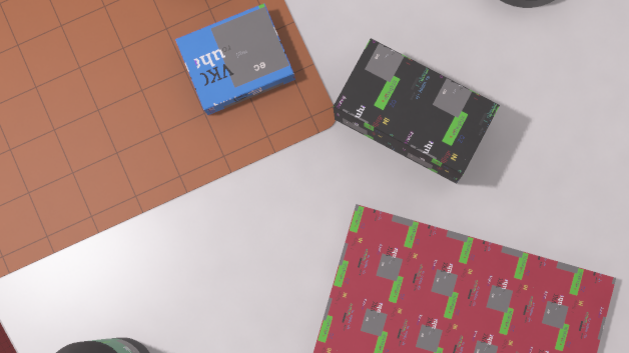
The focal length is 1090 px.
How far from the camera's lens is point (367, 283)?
963mm

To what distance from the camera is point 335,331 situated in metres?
0.96

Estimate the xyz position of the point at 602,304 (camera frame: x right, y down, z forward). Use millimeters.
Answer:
(254, 113, 952)

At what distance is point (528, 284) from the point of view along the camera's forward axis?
37.66 inches

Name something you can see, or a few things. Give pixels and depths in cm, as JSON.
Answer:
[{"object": "book", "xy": [459, 327], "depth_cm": 95.5}, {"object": "box", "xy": [414, 111], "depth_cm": 92.5}]

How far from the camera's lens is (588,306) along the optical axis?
37.48 inches

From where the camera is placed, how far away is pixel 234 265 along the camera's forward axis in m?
0.98

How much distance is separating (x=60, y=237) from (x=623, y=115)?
1.722 feet

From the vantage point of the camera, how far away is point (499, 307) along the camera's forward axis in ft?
3.13

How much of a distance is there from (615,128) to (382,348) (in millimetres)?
292

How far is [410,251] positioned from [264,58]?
0.22 meters

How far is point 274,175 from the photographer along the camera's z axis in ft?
3.26

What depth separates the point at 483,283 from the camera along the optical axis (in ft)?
3.15

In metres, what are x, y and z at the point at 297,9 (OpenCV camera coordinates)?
(-0.015, -0.156, 1.011)
